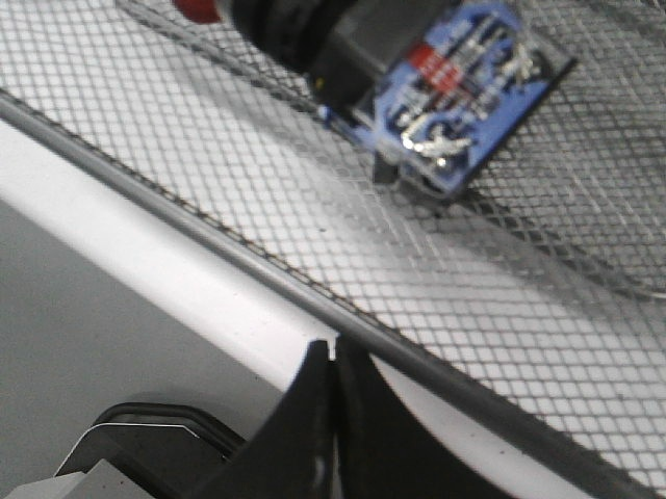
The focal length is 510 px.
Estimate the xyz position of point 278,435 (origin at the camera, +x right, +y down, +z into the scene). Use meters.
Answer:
(-0.007, 0.029, 0.075)

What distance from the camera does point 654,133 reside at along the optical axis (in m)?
0.217

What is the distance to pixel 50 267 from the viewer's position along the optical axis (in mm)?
1076

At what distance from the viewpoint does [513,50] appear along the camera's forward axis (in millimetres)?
128

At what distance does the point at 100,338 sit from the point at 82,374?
7.6 centimetres

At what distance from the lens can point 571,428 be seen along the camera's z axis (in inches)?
7.87

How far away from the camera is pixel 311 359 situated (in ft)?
0.329

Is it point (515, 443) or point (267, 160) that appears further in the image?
point (267, 160)

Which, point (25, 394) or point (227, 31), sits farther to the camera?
point (25, 394)

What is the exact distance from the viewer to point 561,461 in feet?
0.626

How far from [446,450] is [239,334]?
0.513ft

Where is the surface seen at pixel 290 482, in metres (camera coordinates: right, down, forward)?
(-0.005, 0.030, 0.063)

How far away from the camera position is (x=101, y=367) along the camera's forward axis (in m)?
1.021

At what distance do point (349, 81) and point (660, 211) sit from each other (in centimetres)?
14.9

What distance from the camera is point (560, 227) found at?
0.702 ft

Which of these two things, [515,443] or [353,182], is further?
[353,182]

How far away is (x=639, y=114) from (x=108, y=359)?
102.9 centimetres
